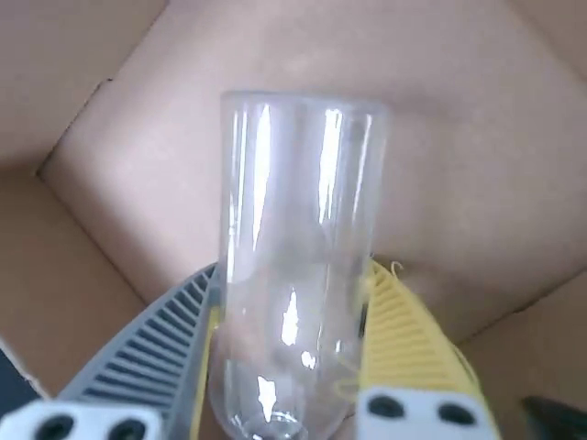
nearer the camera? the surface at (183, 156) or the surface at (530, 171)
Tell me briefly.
The surface at (530, 171), it seems.
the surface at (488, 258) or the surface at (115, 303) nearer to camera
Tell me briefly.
The surface at (488, 258), by the look of it.
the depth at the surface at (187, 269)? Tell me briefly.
It's roughly 18.3 centimetres from the lens.
